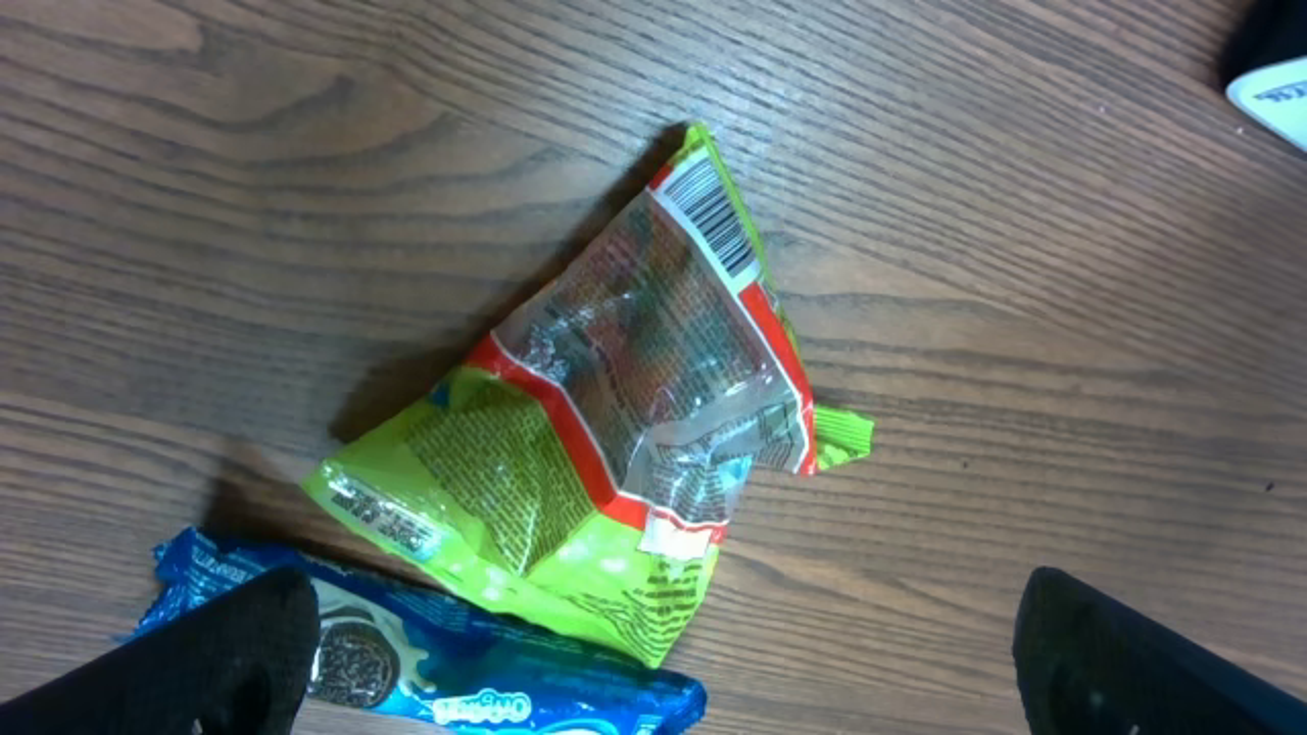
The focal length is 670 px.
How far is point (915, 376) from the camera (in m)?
0.253
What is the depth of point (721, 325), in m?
0.185
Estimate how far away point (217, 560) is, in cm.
20.0
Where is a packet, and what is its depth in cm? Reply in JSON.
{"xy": [546, 482], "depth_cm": 20.2}
